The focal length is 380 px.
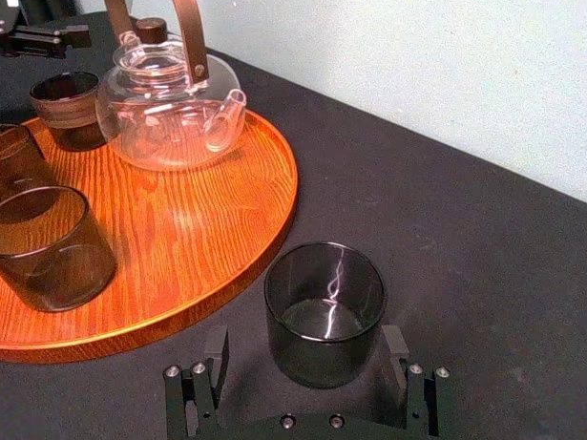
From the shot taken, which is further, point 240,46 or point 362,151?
point 240,46

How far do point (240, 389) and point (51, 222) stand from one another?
18.5 centimetres

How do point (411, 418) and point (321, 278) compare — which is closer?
point (411, 418)

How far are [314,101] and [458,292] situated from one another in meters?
0.307

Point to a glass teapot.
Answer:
[166,104]

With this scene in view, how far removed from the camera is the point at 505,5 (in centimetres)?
31.3

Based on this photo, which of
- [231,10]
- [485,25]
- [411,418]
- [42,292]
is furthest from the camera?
[231,10]

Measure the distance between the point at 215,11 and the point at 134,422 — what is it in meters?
0.572

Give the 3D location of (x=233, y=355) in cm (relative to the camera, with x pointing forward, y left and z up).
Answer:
(23.2, 3.7, -8.4)

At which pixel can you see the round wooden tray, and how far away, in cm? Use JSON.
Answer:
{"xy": [223, 238], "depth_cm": 29.9}

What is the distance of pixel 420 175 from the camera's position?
0.364 m

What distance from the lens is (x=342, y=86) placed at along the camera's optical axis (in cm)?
47.4

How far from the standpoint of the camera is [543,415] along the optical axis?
20.5cm

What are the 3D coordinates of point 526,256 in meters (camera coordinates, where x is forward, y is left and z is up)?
(0.288, -0.180, -0.028)

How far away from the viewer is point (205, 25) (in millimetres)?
608

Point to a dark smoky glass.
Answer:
(324, 309)

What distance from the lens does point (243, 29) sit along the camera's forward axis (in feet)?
1.807

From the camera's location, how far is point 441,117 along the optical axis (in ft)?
1.317

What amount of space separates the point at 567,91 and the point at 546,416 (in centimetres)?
25.7

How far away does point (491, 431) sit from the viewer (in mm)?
199
